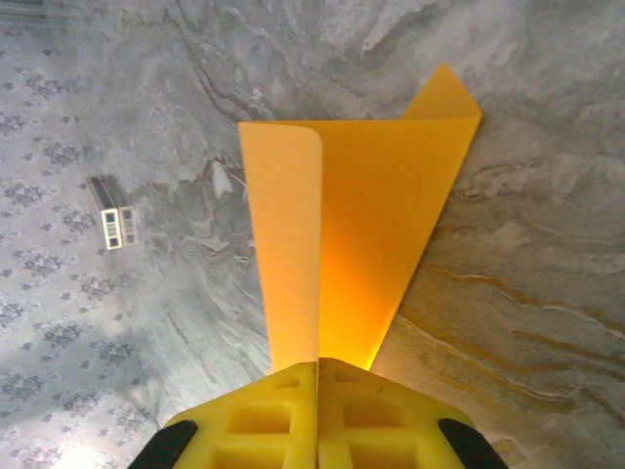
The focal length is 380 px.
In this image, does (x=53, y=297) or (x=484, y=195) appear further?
(x=53, y=297)

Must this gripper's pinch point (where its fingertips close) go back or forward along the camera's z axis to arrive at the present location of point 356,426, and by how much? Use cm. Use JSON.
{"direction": "back", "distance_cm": 2.1}

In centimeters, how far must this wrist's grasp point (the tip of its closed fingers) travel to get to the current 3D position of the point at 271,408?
2.4

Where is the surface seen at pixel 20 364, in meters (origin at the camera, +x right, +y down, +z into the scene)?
(-0.435, 0.193, 0.559)

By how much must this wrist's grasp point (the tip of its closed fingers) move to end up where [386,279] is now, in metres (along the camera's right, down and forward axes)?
(0.018, -0.024, 0.005)

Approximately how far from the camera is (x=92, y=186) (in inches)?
19.06

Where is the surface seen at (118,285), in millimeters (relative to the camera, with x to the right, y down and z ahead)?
(-327, 85, 634)

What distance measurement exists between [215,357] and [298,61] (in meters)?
0.211

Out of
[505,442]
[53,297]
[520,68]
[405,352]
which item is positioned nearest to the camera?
[520,68]

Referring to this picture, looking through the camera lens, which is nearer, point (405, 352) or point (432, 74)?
point (432, 74)

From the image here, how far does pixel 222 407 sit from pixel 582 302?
0.219ft

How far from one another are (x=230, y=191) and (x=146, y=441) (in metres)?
0.643

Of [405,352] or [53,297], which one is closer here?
[405,352]

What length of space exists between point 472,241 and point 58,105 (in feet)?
2.431

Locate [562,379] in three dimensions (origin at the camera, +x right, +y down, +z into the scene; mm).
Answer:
(48, 28, 73)

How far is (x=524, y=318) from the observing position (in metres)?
0.076

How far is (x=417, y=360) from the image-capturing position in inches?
4.07

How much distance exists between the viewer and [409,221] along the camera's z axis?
8.8cm

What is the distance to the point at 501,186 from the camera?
74 millimetres

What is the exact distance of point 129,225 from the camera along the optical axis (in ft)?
1.370

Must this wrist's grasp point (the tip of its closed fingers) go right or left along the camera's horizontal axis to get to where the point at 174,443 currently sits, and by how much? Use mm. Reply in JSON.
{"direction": "left", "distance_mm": 22}

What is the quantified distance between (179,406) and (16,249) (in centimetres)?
37.3

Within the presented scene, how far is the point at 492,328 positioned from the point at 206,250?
175 mm

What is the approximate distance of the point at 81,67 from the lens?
1.454 feet

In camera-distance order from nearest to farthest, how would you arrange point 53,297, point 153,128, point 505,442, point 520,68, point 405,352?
point 520,68 < point 505,442 < point 405,352 < point 153,128 < point 53,297

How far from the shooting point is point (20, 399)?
556 millimetres

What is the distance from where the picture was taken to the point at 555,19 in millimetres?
60
